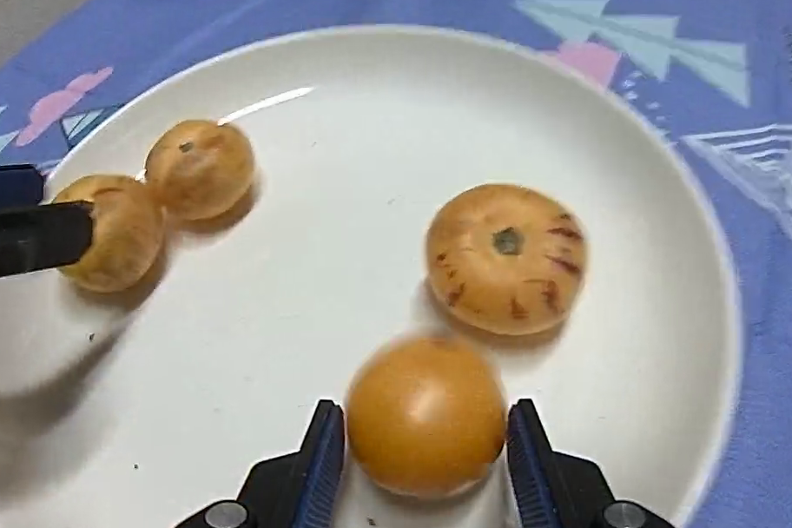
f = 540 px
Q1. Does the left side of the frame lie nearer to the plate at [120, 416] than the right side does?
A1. Yes

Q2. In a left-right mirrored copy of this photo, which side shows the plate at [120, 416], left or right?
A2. Right

